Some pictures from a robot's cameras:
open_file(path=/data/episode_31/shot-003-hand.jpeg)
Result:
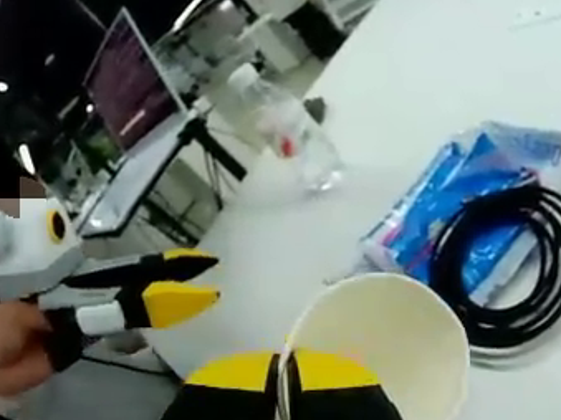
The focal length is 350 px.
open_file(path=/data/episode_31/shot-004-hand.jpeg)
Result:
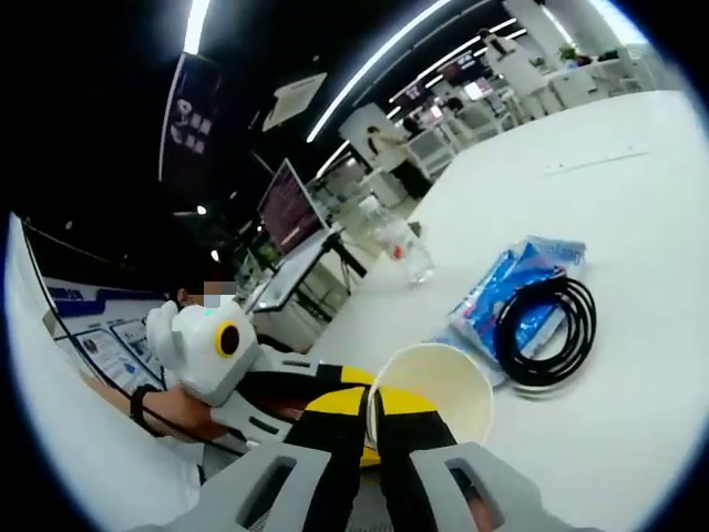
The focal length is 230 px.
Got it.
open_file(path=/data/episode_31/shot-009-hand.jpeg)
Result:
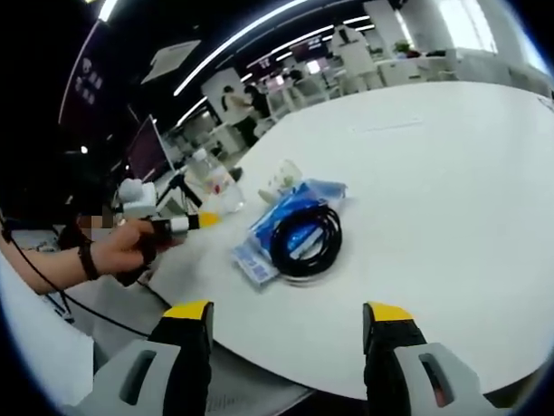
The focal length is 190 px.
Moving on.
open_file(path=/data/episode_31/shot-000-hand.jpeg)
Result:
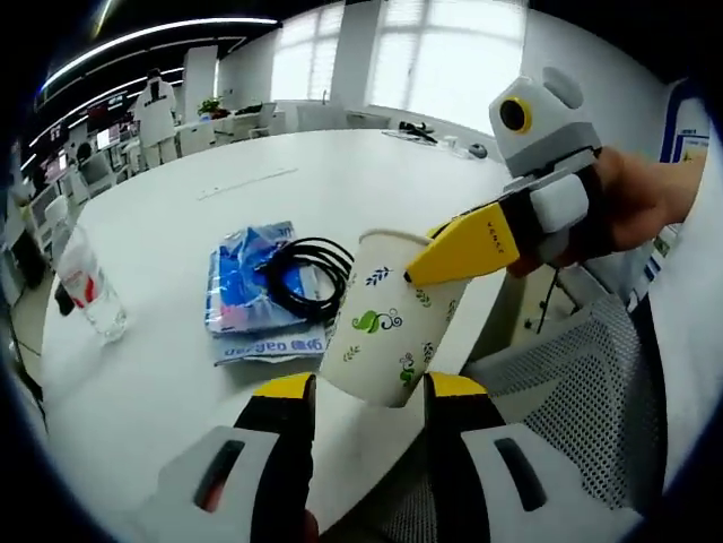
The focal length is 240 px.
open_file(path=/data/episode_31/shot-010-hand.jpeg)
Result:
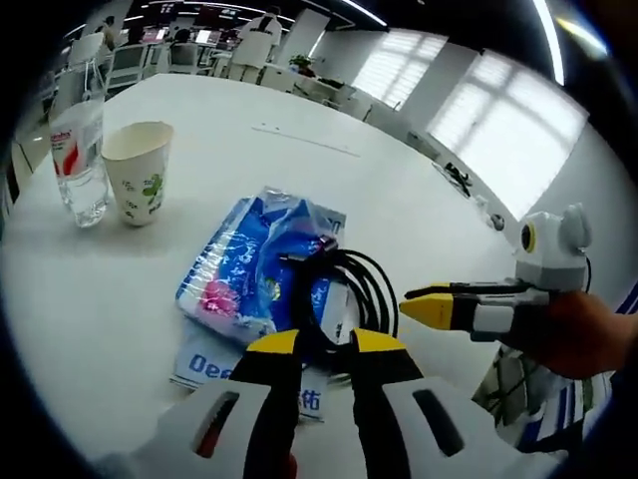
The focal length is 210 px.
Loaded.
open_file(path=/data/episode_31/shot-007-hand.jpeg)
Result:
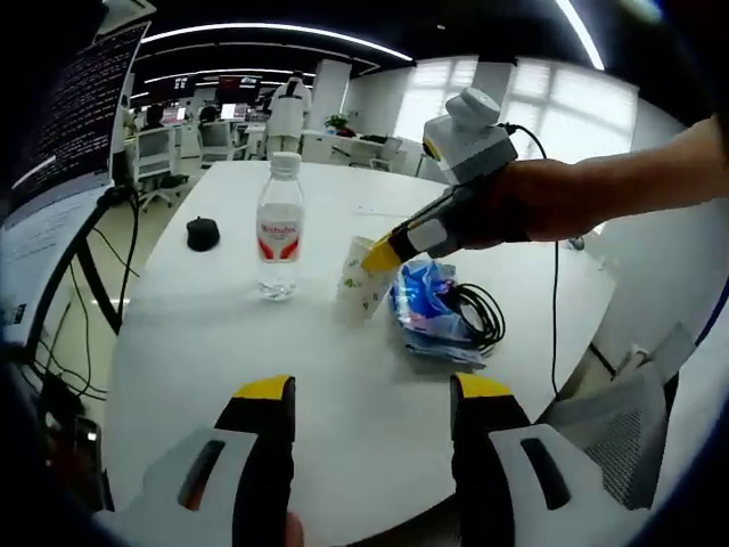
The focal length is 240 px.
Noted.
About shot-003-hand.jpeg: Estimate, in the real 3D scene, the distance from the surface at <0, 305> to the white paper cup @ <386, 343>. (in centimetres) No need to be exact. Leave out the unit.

27

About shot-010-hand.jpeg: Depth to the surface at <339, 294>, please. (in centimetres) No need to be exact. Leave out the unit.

19

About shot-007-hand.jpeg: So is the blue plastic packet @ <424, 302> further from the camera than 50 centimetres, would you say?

No

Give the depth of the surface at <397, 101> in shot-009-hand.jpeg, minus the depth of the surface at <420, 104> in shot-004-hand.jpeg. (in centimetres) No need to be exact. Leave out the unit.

-217

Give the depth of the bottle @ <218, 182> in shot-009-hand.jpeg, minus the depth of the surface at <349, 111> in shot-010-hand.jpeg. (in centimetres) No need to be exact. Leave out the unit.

-244

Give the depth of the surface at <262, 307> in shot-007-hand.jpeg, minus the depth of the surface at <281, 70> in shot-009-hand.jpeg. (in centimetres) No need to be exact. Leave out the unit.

-257

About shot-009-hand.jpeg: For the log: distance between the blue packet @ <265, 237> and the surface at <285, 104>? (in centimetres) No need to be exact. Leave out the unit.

319

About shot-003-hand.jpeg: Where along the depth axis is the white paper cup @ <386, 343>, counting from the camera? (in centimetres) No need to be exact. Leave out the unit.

12

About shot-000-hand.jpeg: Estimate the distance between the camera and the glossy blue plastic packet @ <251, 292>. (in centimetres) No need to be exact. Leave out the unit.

20

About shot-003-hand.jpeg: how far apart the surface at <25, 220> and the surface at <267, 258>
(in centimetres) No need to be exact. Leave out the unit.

28

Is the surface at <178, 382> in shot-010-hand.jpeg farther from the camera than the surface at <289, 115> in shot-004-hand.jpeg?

No

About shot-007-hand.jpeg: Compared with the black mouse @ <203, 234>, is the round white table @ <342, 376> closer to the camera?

Yes

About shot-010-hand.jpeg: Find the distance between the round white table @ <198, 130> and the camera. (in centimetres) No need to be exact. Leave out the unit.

29

